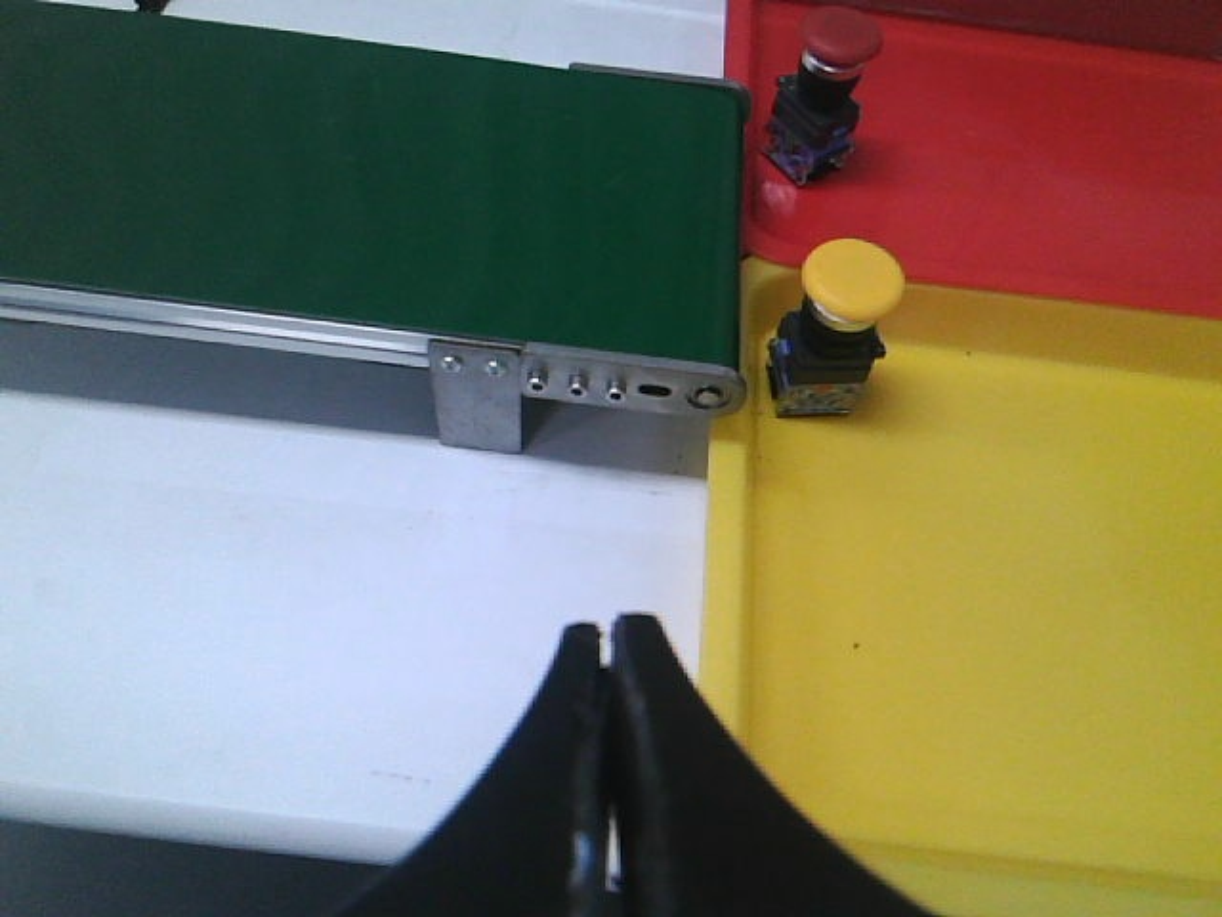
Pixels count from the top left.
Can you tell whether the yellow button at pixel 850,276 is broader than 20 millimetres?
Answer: Yep
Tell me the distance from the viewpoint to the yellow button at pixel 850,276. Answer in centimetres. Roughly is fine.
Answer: 35 centimetres
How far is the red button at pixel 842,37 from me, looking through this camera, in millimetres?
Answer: 423 millimetres
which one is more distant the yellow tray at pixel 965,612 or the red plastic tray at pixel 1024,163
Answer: The red plastic tray
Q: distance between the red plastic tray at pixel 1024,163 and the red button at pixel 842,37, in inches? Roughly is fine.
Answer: 6 inches
